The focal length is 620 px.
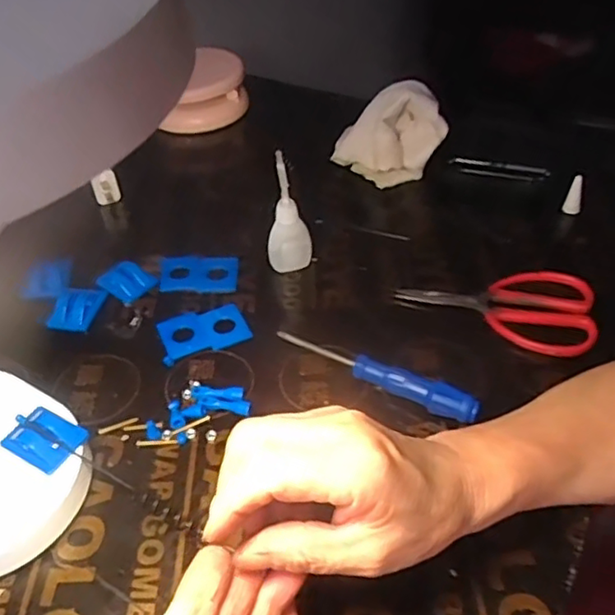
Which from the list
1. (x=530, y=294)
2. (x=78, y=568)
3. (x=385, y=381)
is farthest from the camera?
(x=530, y=294)

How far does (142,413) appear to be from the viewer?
0.43 m

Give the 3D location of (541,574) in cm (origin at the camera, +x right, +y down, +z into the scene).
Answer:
(12.7, 14.5, 33.7)

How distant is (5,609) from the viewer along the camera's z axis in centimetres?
33.6

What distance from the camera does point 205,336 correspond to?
47.5 centimetres

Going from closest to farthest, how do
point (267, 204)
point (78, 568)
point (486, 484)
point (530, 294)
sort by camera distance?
point (486, 484)
point (78, 568)
point (530, 294)
point (267, 204)

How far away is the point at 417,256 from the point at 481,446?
0.839ft

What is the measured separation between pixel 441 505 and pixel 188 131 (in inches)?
21.84

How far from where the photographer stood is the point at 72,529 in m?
0.37

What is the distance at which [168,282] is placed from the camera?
0.52 metres

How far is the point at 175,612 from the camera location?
24.8 cm

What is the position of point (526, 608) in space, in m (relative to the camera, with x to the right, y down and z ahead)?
(0.115, 0.158, 0.324)

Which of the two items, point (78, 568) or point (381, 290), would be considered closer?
point (78, 568)

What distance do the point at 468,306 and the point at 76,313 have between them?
1.018ft

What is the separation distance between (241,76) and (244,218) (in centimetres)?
21.3

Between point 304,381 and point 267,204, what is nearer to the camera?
point 304,381

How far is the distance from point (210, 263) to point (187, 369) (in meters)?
0.12

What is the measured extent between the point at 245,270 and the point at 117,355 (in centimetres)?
12.7

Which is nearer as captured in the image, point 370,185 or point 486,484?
point 486,484

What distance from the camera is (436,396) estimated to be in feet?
1.33

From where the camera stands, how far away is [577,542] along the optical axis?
34.8 cm

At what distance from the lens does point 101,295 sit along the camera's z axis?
0.51m

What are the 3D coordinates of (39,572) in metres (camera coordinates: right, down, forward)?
(-0.152, 0.150, 0.350)
